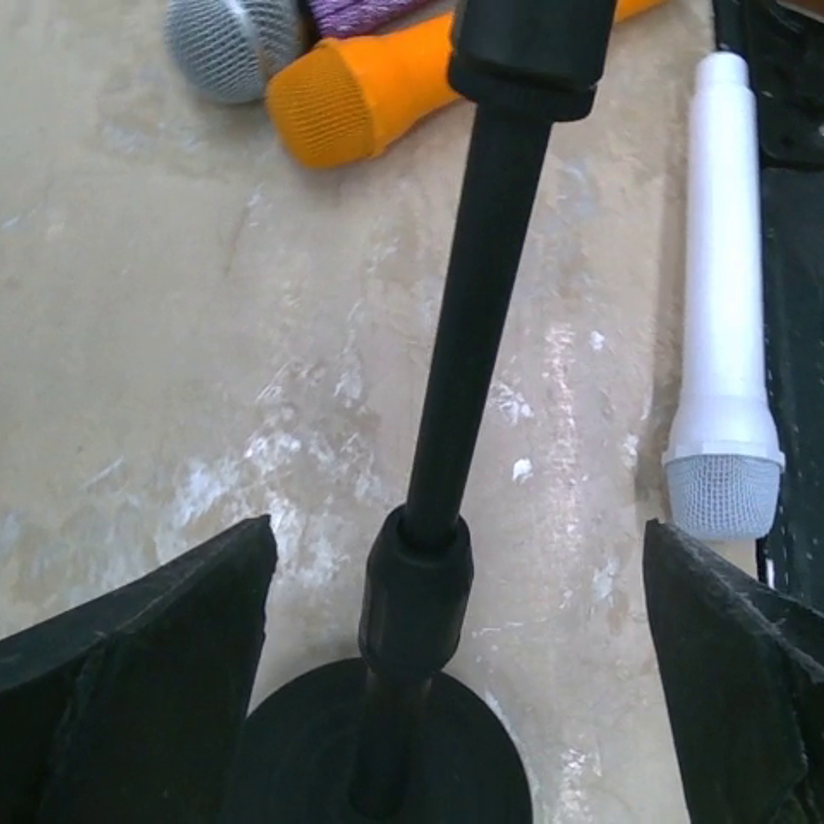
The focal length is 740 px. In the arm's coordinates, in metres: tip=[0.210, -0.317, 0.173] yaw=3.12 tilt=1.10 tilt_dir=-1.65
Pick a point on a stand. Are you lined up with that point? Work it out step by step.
Stand: at (321, 771)
Spot straight below the gripper: (455, 541)
Error right in the image ≈ -0.034 m
Error up in the image ≈ -0.070 m
Image right, in the arm's axes = (cos(yaw), sin(yaw)) = (cos(3.12), sin(3.12)) = (-1.000, 0.022)
Image up, in the arm's axes = (-sin(yaw), cos(yaw)) = (-0.022, -1.000)
Move = error right · image right + error up · image up = -0.034 · (-1.000, 0.022) + (-0.070) · (-0.022, -1.000) = (0.036, 0.069) m
New position = tip + move = (0.210, -0.317) + (0.036, 0.069) = (0.246, -0.248) m
Length of the move = √(0.036² + 0.069²) = 0.078 m
Lined up (within 0.02 m)? 0.078 ≥ 0.02, so no
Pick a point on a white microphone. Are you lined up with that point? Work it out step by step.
White microphone: at (720, 459)
Spot straight below the gripper: (455, 541)
Error right in the image ≈ 0.114 m
Error up in the image ≈ 0.043 m
Image right, in the arm's axes = (cos(yaw), sin(yaw)) = (cos(3.12), sin(3.12)) = (-1.000, 0.022)
Image up, in the arm's axes = (-sin(yaw), cos(yaw)) = (-0.022, -1.000)
Move = error right · image right + error up · image up = 0.114 · (-1.000, 0.022) + 0.043 · (-0.022, -1.000) = (-0.115, -0.040) m
New position = tip + move = (0.210, -0.317) + (-0.115, -0.040) = (0.095, -0.357) m
Length of the move = √((-0.115)² + (-0.040)²) = 0.122 m
Lined up (within 0.02 m)? 0.122 ≥ 0.02, so no
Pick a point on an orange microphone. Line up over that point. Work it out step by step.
Orange microphone: at (347, 98)
Spot straight below the gripper: (455, 541)
Error right in the image ≈ -0.038 m
Error up in the image ≈ 0.184 m
Image right, in the arm's axes = (cos(yaw), sin(yaw)) = (cos(3.12), sin(3.12)) = (-1.000, 0.022)
Image up, in the arm's axes = (-sin(yaw), cos(yaw)) = (-0.022, -1.000)
Move = error right · image right + error up · image up = -0.038 · (-1.000, 0.022) + 0.184 · (-0.022, -1.000) = (0.034, -0.185) m
New position = tip + move = (0.210, -0.317) + (0.034, -0.185) = (0.244, -0.502) m
Length of the move = √(0.034² + (-0.185)²) = 0.188 m
Lined up to begin with (within 0.02 m)? 0.188 ≥ 0.02, so no
